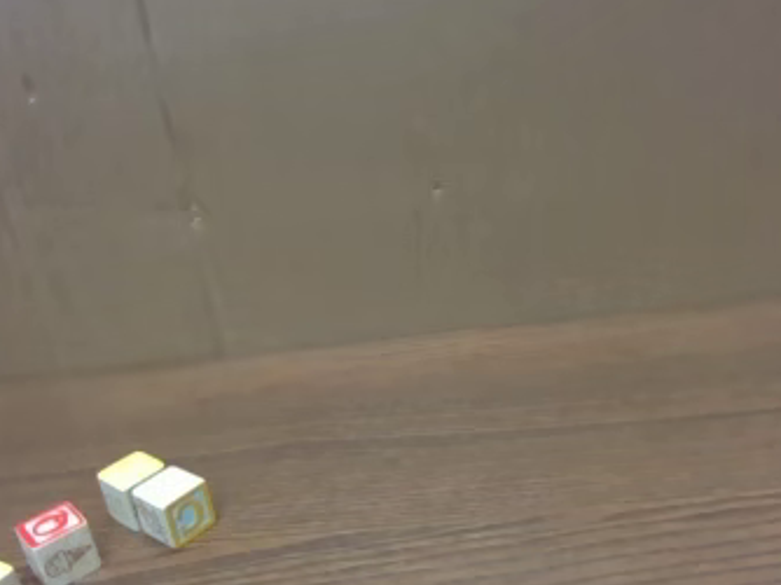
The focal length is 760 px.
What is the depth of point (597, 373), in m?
0.536
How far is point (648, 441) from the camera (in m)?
0.453
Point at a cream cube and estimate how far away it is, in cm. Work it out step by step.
Position in the image: (174, 501)
Edges: (153, 475), (195, 537)
Size in the image = √((195 - 153)² + (537 - 475)²) = 75 px
True size ≈ 4.2 cm
Distance from the camera = focal length × true size / size in the image = 760 × 4.2 / 75 = 42.6 cm
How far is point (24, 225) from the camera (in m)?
0.607
